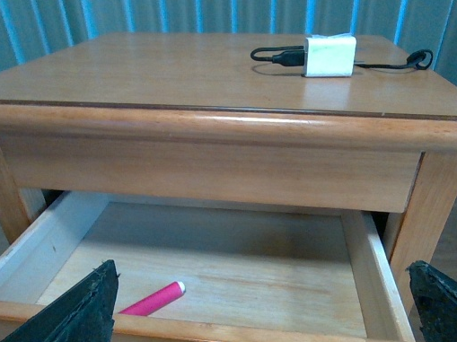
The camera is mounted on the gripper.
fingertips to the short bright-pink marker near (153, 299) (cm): 30.2
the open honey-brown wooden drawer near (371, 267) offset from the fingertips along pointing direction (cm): 18.3
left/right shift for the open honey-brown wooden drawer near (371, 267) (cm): right: 12.8
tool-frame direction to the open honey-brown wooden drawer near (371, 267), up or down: down
